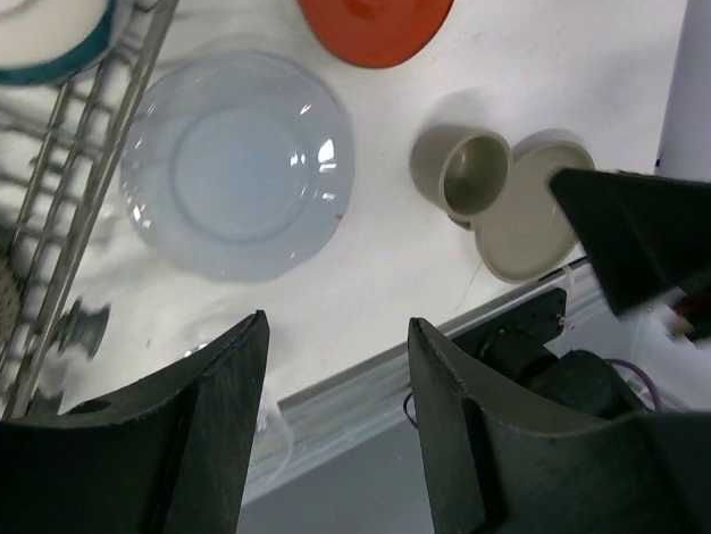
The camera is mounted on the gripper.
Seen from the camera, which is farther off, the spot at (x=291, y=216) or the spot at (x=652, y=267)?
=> The spot at (x=291, y=216)
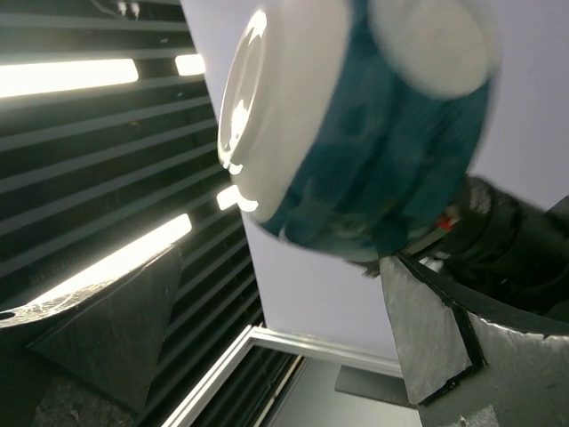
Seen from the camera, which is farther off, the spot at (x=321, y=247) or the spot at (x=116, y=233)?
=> The spot at (x=116, y=233)
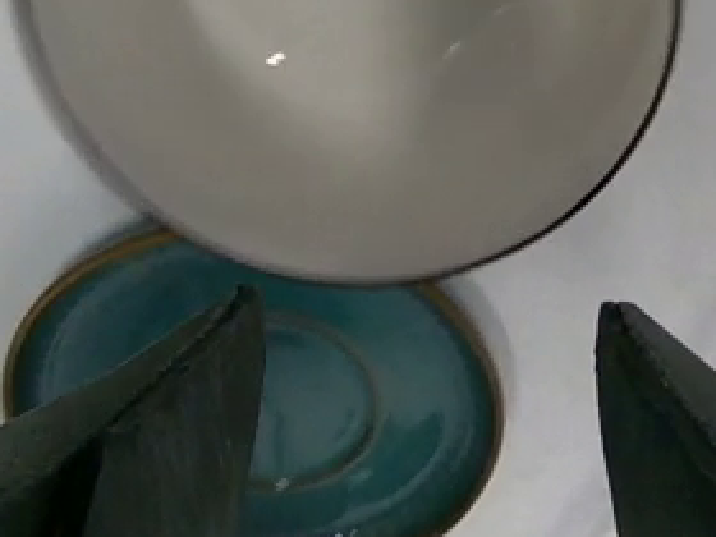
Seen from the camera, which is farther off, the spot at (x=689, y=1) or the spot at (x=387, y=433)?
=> The spot at (x=387, y=433)
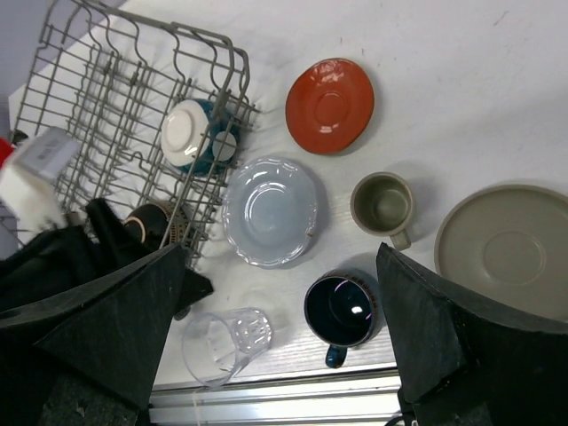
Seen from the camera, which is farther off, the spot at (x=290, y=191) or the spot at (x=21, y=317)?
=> The spot at (x=290, y=191)
